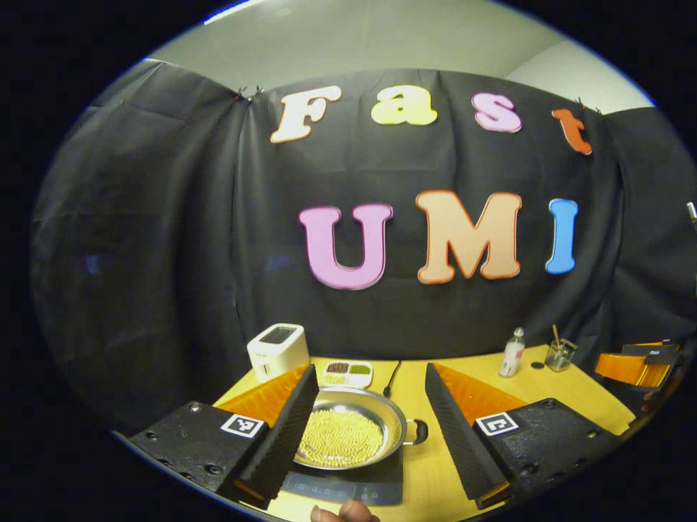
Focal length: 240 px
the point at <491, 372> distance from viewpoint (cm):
57.3
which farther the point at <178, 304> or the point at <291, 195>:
point at <291, 195>
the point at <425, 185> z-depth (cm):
64.5
